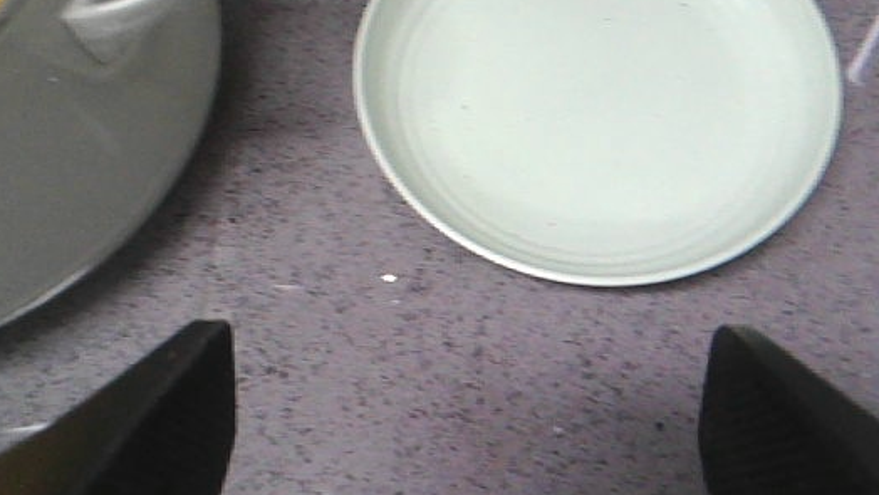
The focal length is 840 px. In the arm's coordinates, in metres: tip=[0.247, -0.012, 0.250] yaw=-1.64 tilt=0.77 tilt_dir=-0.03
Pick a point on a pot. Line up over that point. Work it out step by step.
Pot: at (76, 98)
Spot straight below the gripper: (485, 479)
Offset right in the image ≈ -0.127 m
Offset up in the image ≈ 0.105 m
Image right, in the arm's axes = (cos(yaw), sin(yaw)) = (cos(-1.64), sin(-1.64)) = (-0.069, -0.998)
Image up, in the arm's axes = (-sin(yaw), cos(yaw)) = (0.998, -0.069)
Move = offset right × image right + offset up × image up = -0.127 × (-0.069, -0.998) + 0.105 × (0.998, -0.069) = (0.114, 0.120) m
New position = tip + move = (0.247, -0.012) + (0.114, 0.120) = (0.361, 0.108) m
Length of the move = √(0.114² + 0.120²) = 0.166 m
Lined up before moving (within 0.02 m)? 0.166 ≥ 0.02, so no
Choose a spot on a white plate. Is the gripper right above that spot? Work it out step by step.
White plate: at (598, 86)
Spot straight below the gripper: (485, 479)
Offset right in the image ≈ 0.047 m
Offset up in the image ≈ 0.161 m
Image right, in the arm's axes = (cos(yaw), sin(yaw)) = (cos(-1.64), sin(-1.64)) = (-0.069, -0.998)
Image up, in the arm's axes = (-sin(yaw), cos(yaw)) = (0.998, -0.069)
Move = offset right × image right + offset up × image up = 0.047 × (-0.069, -0.998) + 0.161 × (0.998, -0.069) = (0.157, -0.058) m
New position = tip + move = (0.247, -0.012) + (0.157, -0.058) = (0.404, -0.070) m
Length of the move = √(0.157² + (-0.058)²) = 0.167 m
Lined up (within 0.02 m)? 0.167 ≥ 0.02, so no
